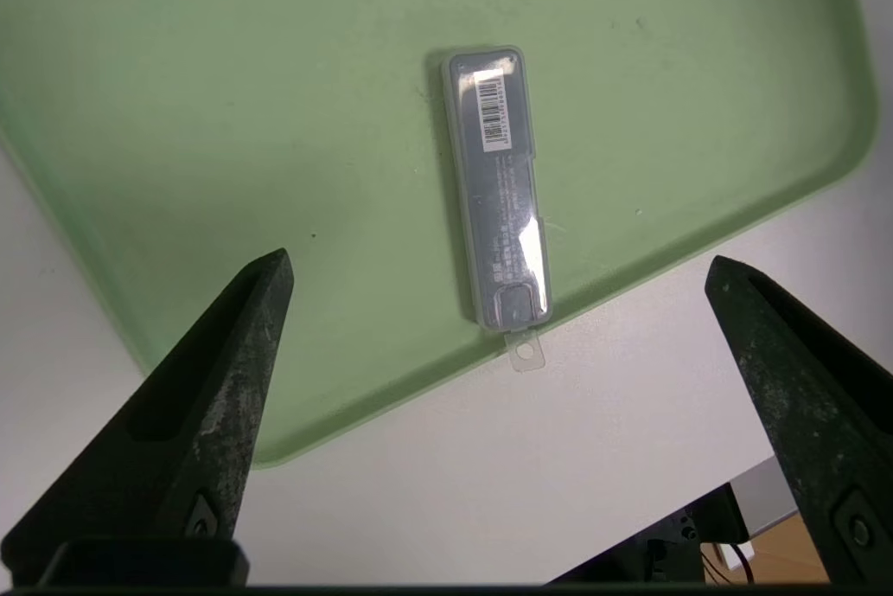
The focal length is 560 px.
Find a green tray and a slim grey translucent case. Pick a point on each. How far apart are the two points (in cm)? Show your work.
Green tray: at (211, 104), depth ≈ 23.4 cm
Slim grey translucent case: at (484, 75), depth ≈ 24.1 cm
Difference across the image ≈ 11.7 cm
Depth difference = 24.1 - 23.4 = 0.7 cm
Straight-line distance = sqrt(difference across the image^2 + depth difference^2) = sqrt(11.7^2 + 0.7^2) = 11.7 cm
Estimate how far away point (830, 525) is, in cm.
8.3
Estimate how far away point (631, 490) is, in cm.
31.3
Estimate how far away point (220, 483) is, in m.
0.083
